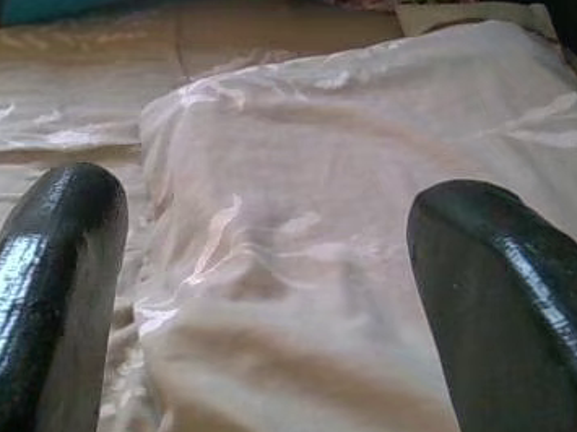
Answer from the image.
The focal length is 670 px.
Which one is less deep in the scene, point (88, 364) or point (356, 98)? point (88, 364)
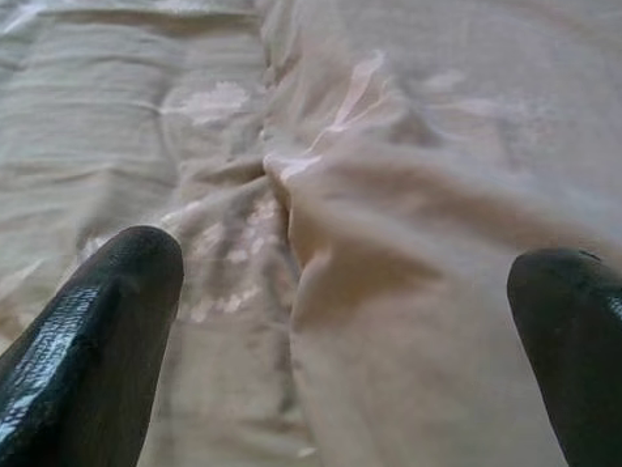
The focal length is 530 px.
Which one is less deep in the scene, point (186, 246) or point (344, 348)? point (344, 348)
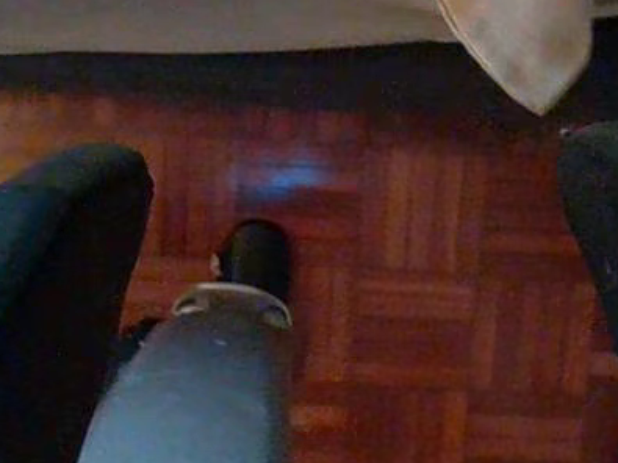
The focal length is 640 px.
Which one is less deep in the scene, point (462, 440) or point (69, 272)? point (69, 272)
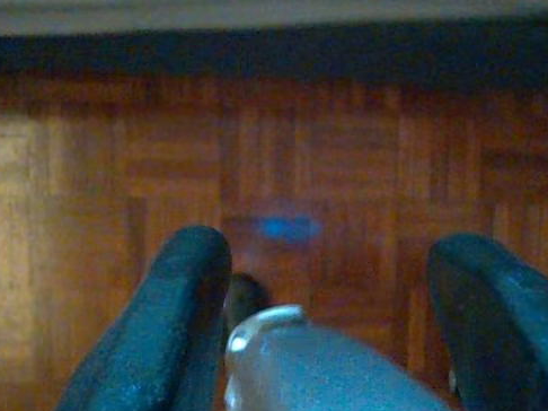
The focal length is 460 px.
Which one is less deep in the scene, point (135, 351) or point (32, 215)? point (135, 351)
